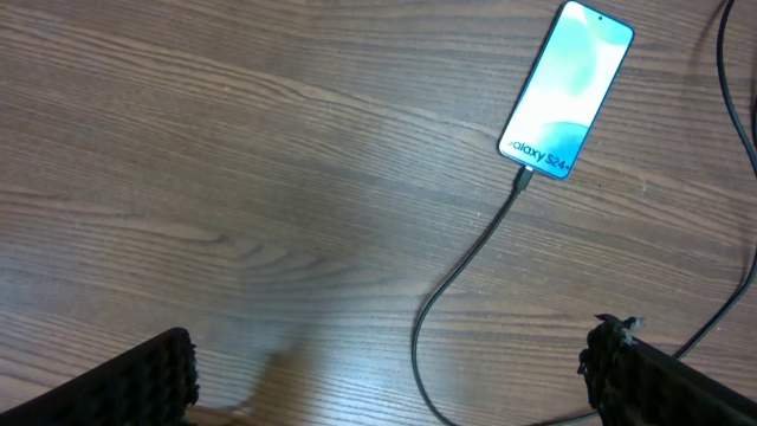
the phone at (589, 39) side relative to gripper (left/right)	right
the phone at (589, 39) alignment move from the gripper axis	right: 20 cm / up: 6 cm
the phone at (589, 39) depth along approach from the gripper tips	33 cm
